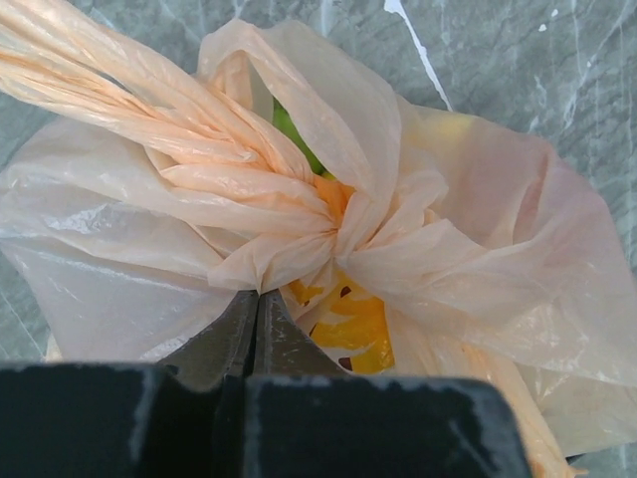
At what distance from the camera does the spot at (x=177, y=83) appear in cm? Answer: 14.5 centimetres.
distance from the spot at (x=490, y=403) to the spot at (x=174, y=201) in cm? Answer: 13.1 centimetres.
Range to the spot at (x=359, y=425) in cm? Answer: 3.2 centimetres.
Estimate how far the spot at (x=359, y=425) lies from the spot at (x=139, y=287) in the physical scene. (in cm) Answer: 14.4 centimetres.
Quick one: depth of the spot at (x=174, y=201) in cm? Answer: 14.6 centimetres.
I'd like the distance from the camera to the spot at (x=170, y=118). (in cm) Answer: 14.8 centimetres.
